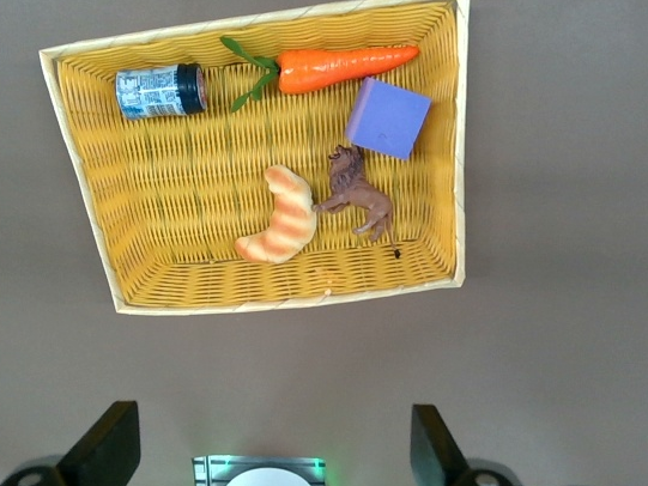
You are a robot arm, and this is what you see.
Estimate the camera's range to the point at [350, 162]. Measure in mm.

482 millimeters

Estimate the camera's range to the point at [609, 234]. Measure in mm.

556 millimeters

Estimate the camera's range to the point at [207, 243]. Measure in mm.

547 millimeters

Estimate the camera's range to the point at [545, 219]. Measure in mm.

547 millimeters

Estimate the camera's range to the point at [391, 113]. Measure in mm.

439 millimeters

